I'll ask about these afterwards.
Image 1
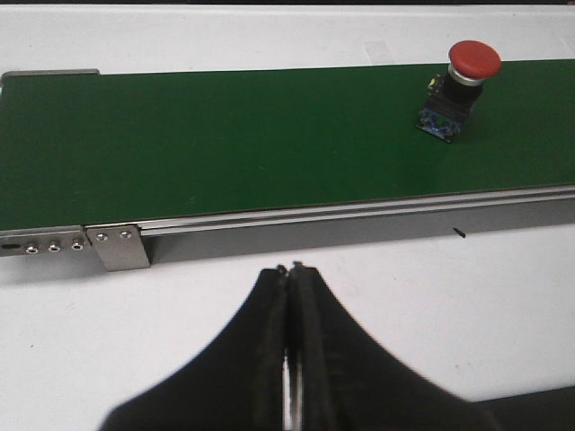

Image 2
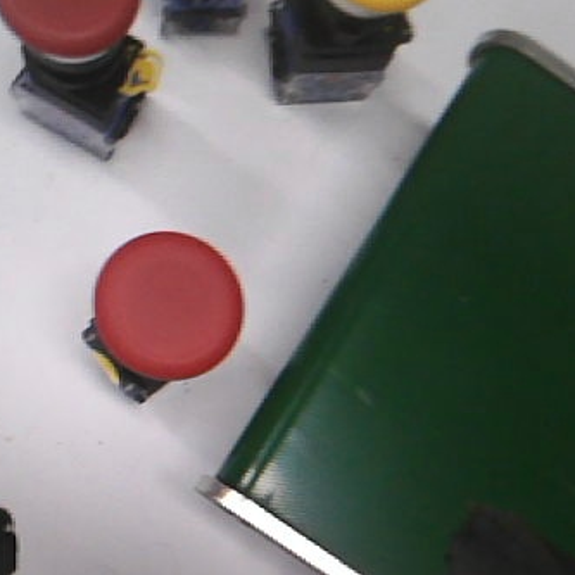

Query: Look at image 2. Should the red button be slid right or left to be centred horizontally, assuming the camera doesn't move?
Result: right
